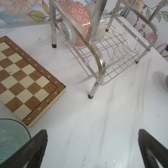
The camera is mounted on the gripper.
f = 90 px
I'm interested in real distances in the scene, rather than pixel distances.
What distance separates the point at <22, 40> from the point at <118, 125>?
16.7 in

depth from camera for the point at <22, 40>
13.9 in

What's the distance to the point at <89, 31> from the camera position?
7.1 in

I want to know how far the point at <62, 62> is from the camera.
13.8 in

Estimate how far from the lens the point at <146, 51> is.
14.8 in

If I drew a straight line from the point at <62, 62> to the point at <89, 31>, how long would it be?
7.5 in

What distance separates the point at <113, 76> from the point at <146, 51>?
6.9 in

